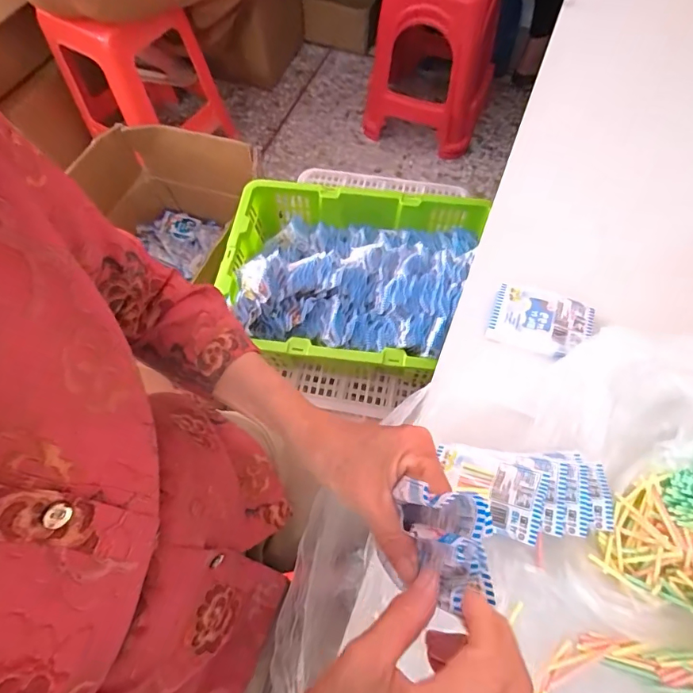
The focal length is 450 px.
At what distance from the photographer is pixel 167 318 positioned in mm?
359

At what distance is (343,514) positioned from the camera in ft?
1.328

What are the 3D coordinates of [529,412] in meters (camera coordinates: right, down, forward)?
(0.189, 0.069, 0.464)

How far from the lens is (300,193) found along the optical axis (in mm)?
878

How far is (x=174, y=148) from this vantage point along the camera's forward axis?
3.418 feet

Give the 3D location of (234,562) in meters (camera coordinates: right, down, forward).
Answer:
(-0.104, 0.201, 0.412)

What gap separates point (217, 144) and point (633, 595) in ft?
3.369

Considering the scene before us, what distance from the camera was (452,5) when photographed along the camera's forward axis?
1.167m

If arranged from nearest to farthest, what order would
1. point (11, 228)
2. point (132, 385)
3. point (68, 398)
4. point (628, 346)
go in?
point (11, 228)
point (68, 398)
point (132, 385)
point (628, 346)

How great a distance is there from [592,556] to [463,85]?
1439 mm

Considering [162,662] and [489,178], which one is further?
[489,178]

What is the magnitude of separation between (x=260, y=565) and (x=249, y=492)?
0.271 ft

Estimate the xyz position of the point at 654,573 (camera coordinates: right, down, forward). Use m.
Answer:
(0.262, 0.193, 0.379)

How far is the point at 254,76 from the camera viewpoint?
168.0 cm

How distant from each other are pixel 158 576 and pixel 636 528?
400mm

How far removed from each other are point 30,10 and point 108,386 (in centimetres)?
134.5

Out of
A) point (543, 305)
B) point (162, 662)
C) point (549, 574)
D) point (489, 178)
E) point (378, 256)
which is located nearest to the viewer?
point (162, 662)

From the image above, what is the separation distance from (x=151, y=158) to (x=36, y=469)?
1047 millimetres

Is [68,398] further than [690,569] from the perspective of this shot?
No

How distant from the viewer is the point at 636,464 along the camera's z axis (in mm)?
418

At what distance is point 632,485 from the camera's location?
1.345 feet

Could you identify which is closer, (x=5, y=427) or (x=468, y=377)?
(x=5, y=427)

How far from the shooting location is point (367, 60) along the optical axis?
66.35 inches
